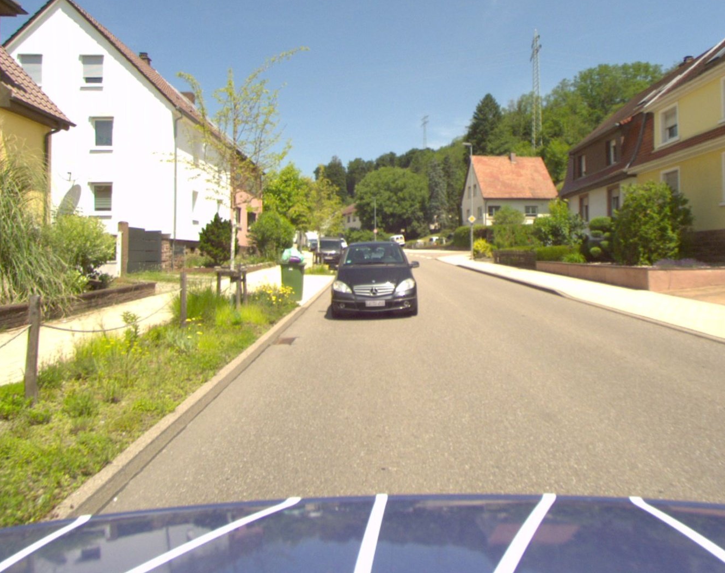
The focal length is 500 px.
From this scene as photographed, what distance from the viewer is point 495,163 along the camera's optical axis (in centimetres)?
5745

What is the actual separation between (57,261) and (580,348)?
9.44 meters

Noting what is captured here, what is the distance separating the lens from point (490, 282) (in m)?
18.6

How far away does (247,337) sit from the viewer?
8.16 meters

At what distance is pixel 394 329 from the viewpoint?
9468mm

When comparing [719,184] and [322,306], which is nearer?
[322,306]

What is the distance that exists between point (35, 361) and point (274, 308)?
14.7 ft

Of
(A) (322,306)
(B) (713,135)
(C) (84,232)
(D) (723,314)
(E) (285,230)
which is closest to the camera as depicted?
(D) (723,314)

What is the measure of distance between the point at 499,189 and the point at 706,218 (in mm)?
39863

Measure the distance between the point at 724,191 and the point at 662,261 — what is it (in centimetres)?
299

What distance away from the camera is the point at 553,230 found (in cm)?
2095

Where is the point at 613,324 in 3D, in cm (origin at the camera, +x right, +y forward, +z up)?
(480, 928, -71)

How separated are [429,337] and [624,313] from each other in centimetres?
472

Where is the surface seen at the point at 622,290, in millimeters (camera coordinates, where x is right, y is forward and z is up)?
(7348, 13627, -73)

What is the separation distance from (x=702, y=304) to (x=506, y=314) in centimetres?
438

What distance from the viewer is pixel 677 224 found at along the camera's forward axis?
603 inches

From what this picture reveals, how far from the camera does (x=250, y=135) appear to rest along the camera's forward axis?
9.01m

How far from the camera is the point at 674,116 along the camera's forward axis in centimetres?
1783

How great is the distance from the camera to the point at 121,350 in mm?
6515

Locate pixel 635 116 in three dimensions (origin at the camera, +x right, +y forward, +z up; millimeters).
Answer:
(12559, 21588, 7803)

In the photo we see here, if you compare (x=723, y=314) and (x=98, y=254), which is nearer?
(x=723, y=314)

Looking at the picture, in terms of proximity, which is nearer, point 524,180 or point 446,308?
point 446,308

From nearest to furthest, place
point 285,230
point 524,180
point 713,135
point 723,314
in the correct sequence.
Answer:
point 723,314 < point 713,135 < point 285,230 < point 524,180
